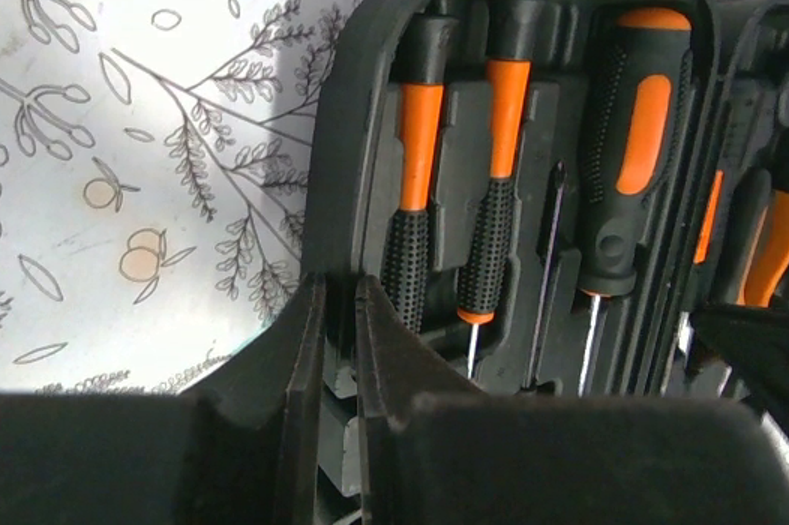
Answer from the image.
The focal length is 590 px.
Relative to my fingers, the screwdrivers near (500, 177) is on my right.
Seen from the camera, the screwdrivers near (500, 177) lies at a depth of 0.16 m.
